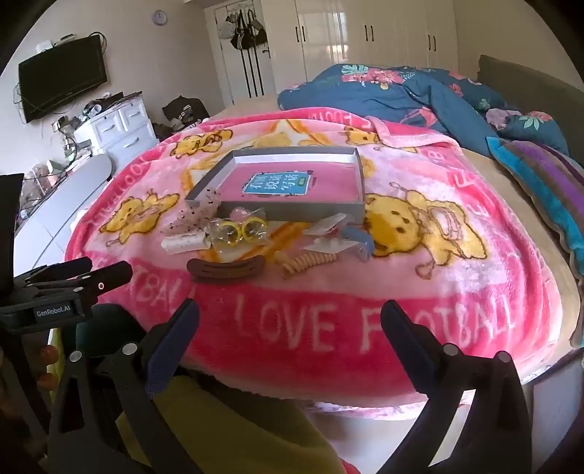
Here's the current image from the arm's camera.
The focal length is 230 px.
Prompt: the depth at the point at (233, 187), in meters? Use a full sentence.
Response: Measured from the camera, the point at (233, 187) is 0.452 meters away.

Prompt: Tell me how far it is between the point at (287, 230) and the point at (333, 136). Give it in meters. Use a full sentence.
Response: The direct distance between the point at (287, 230) and the point at (333, 136) works out to 0.395 meters.

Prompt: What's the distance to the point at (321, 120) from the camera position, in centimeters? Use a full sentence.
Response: The z-distance from the camera to the point at (321, 120) is 64.3 centimeters.

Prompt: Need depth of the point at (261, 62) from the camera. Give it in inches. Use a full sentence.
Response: The distance from the camera to the point at (261, 62) is 99.9 inches.

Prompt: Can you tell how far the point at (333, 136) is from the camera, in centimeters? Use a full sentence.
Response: In this image, the depth of the point at (333, 136) is roughly 58.4 centimeters.

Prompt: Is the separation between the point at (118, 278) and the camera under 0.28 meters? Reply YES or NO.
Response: YES.

